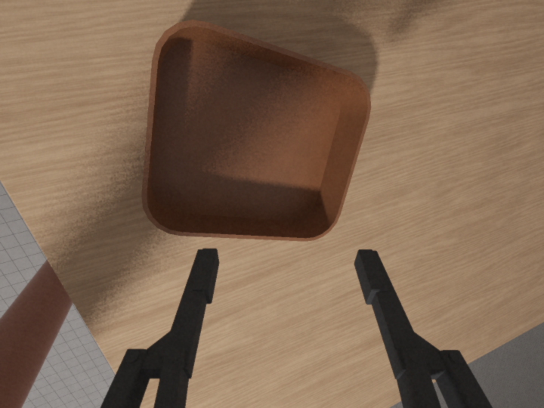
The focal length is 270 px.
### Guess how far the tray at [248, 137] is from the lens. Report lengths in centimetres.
26.1cm

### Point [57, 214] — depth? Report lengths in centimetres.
23.2cm

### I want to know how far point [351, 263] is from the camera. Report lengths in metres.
0.369m

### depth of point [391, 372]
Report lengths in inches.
19.6in

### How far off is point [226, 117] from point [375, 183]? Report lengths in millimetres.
200mm

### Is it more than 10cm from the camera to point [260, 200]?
yes

